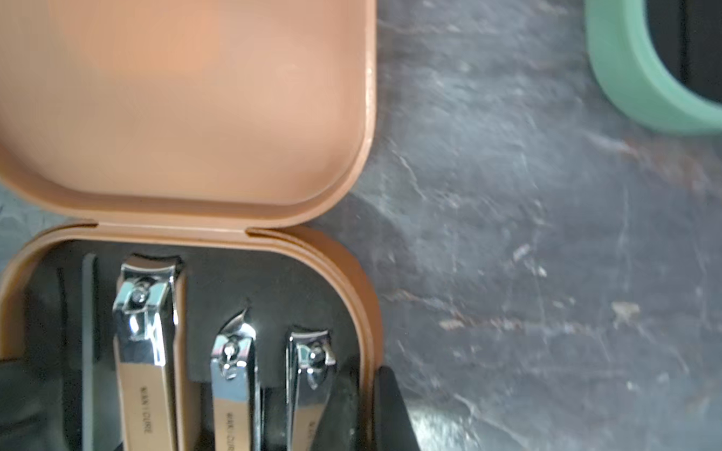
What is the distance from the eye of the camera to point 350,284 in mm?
96

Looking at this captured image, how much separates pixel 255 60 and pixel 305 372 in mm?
81

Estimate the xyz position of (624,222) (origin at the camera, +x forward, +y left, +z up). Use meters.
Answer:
(0.101, -0.074, 0.001)

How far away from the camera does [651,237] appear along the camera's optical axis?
0.101 metres

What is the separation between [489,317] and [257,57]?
3.77 inches

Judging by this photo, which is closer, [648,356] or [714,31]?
[714,31]

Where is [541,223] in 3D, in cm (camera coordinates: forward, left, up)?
(10.4, -5.2, 0.1)

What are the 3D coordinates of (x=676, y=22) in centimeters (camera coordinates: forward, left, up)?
(7.8, -7.2, 4.3)

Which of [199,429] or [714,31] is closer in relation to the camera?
[714,31]

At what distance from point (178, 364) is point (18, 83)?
0.087 m

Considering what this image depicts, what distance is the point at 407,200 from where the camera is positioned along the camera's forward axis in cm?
10.8

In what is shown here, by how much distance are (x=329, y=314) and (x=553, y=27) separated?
0.098m

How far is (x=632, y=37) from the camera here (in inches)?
3.06

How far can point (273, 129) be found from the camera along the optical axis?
10.1cm

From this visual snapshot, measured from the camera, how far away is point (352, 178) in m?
0.098

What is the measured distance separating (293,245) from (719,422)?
12.7cm

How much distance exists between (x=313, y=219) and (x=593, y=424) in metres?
0.099

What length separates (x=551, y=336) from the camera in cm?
10.7

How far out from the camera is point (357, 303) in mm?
96

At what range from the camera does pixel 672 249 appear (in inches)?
3.96
